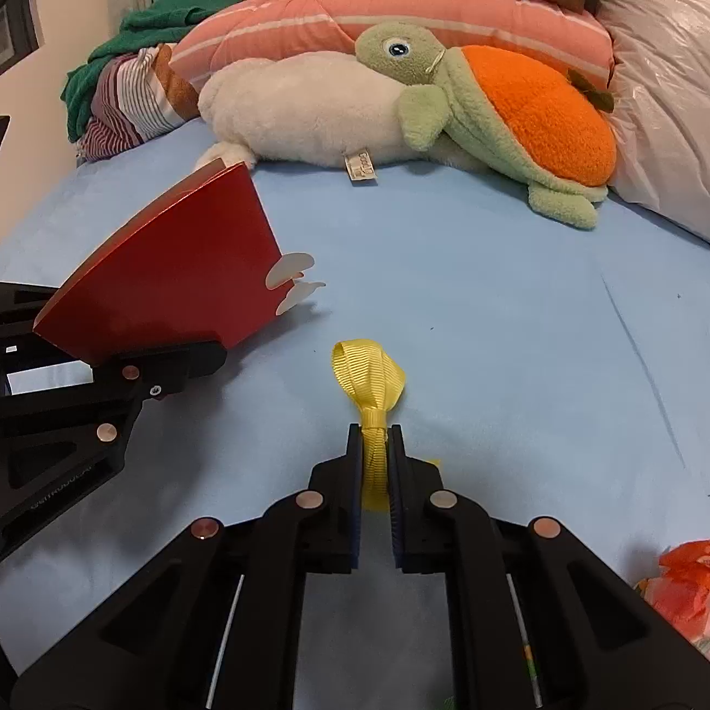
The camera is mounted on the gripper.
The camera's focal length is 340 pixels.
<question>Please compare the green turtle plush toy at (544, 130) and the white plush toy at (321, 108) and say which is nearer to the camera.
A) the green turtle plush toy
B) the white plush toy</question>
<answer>A</answer>
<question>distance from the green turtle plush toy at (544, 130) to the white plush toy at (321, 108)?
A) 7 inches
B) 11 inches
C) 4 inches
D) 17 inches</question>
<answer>A</answer>
